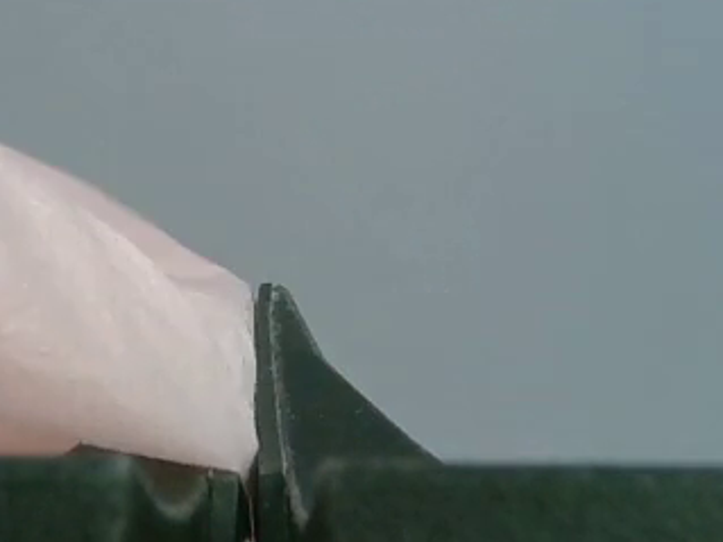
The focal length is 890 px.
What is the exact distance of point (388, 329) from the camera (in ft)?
1.453

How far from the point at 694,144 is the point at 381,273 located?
0.148 meters

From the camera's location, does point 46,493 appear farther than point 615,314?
No

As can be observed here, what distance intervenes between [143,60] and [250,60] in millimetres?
58

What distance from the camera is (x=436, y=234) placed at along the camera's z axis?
16.38 inches

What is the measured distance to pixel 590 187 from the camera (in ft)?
1.269

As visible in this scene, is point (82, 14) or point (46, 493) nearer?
point (46, 493)

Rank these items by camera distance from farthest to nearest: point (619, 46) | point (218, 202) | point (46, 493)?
point (218, 202) → point (619, 46) → point (46, 493)

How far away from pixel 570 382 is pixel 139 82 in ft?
0.823

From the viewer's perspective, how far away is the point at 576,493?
1.39 inches

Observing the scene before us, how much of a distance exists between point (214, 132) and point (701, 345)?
0.239 m

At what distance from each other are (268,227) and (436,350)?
0.101m

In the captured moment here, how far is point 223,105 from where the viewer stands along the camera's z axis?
423mm

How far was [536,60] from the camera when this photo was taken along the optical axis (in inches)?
14.67

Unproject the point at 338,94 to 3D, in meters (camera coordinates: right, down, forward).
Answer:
(-0.011, -0.081, 0.403)

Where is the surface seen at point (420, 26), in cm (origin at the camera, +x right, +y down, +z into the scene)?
(2.5, -10.5, 38.1)

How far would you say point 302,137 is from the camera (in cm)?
41.7

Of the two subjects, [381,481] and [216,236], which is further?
[216,236]

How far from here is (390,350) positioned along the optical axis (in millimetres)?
447

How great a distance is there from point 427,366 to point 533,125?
0.130 meters

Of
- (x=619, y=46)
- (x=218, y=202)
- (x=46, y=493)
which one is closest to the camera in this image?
(x=46, y=493)

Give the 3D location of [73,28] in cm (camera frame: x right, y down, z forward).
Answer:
(-14.6, -12.3, 43.1)

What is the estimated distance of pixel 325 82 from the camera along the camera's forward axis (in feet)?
1.322
